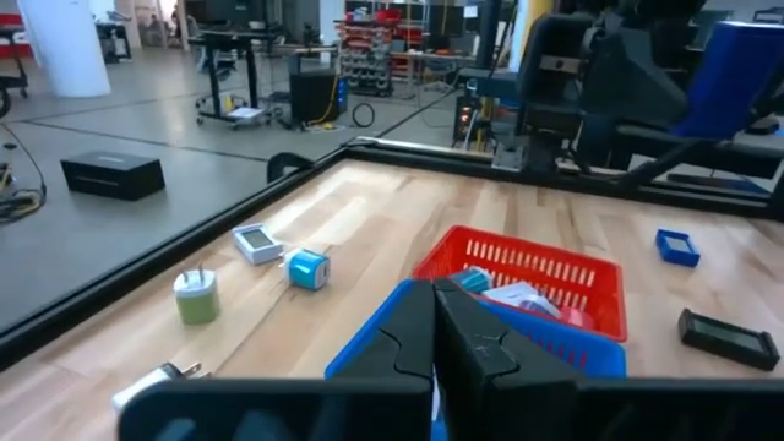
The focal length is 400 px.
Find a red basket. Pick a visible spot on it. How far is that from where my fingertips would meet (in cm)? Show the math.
Where the fingertips would meet: at (432, 293), depth ≈ 11.0 cm
Red basket: at (576, 279), depth ≈ 35.7 cm
Ahead = object depth − fingertip depth = 35.7 − 11.0 = 24.7 cm
Right of the fingertips ≈ 15.3 cm
Down from the fingertips ≈ 3.1 cm
Distance = √(ahead² + right² + down²) = √(24.7² + 15.3² + 3.1²) = 29.2 cm
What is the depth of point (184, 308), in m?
0.32
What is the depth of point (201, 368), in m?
0.29
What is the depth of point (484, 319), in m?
0.08
